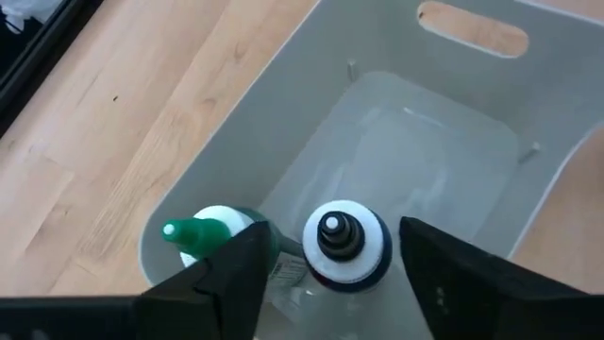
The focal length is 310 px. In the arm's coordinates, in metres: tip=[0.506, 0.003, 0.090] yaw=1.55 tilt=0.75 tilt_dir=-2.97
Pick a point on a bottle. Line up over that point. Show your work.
Bottle: pixel (344, 243)
Going straight down, the gripper lands at: (332, 226)
Gap right in the image ≈ 0.004 m
Gap up in the image ≈ -0.007 m
Image right, in the arm's axes = (cos(yaw), sin(yaw)) = (cos(1.55), sin(1.55)) = (0.021, 1.000)
Image up, in the arm's axes = (-sin(yaw), cos(yaw)) = (-1.000, 0.021)
Move = gap right * image right + gap up * image up = 0.004 * (0.021, 1.000) + (-0.007) * (-1.000, 0.021) = (0.007, 0.004) m
Goal = tip + move = (0.506, 0.003) + (0.007, 0.004) = (0.513, 0.007) m
Distance to move = sqrt(0.007^2 + 0.004^2) = 0.008 m
Lined up to begin with (within 0.02 m)? 0.008 < 0.02, so yes
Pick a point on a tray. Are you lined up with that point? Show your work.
Tray: pixel (282, 112)
Going straight down, the gripper lands at: (332, 226)
Gap right in the image ≈ -0.032 m
Gap up in the image ≈ 0.076 m
Image right, in the arm's axes = (cos(yaw), sin(yaw)) = (cos(1.55), sin(1.55)) = (0.021, 1.000)
Image up, in the arm's axes = (-sin(yaw), cos(yaw)) = (-1.000, 0.021)
Move = gap right * image right + gap up * image up = -0.032 * (0.021, 1.000) + 0.076 * (-1.000, 0.021) = (-0.077, -0.030) m
Goal = tip + move = (0.506, 0.003) + (-0.077, -0.030) = (0.429, -0.027) m
Distance to move = sqrt((-0.077)^2 + (-0.030)^2) = 0.083 m
Lined up (within 0.02 m)? 0.083 >= 0.02, so no
